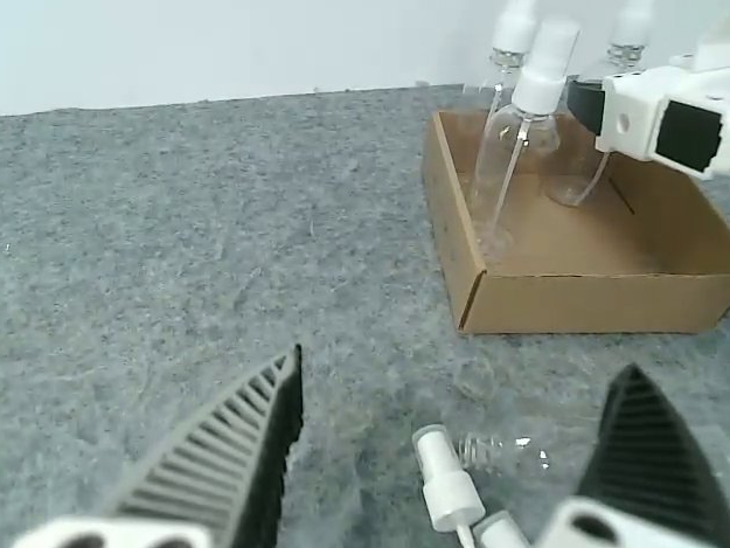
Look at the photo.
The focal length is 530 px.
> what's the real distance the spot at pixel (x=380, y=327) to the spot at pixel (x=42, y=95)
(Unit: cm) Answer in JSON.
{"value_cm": 42.0}
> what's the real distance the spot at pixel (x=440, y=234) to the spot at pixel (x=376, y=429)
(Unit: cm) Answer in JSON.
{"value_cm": 14.7}
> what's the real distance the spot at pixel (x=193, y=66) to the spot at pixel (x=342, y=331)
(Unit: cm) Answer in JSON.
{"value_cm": 34.7}
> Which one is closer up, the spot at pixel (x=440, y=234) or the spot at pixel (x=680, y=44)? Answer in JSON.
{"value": "spot at pixel (x=440, y=234)"}
